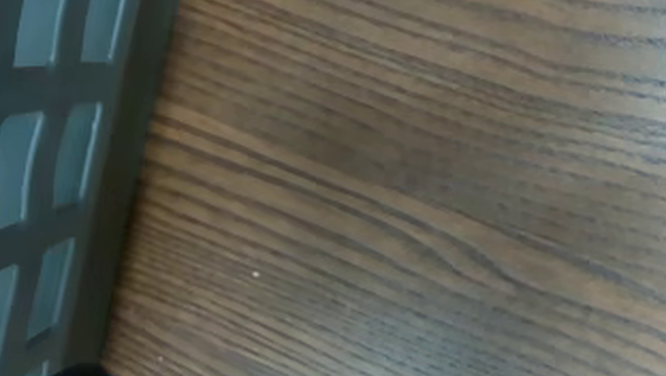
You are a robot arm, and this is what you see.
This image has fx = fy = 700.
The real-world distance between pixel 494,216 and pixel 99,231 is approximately 118mm.
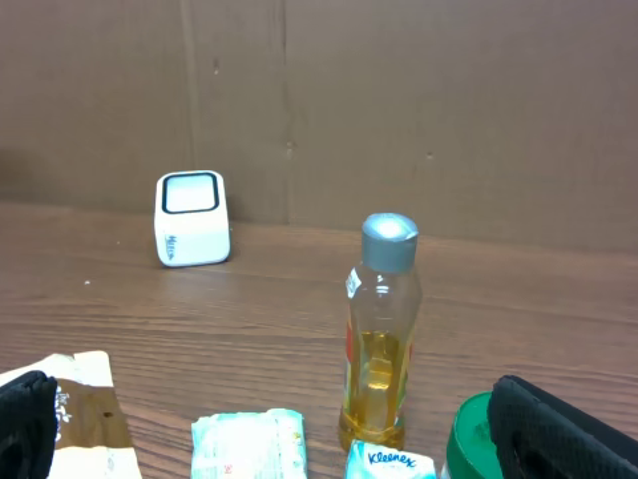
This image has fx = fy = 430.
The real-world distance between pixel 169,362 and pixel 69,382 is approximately 82mm.
